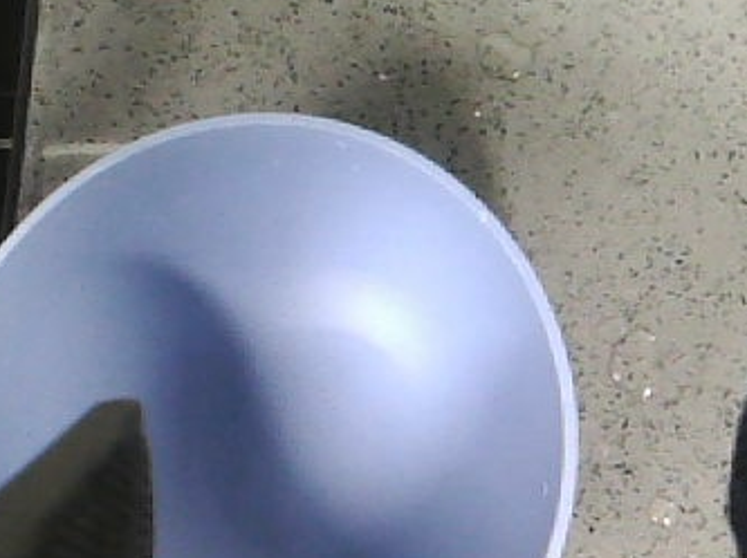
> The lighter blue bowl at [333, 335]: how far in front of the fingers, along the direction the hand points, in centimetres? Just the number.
18
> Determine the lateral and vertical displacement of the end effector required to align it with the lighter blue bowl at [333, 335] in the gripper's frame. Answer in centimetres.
left by 3; down by 8
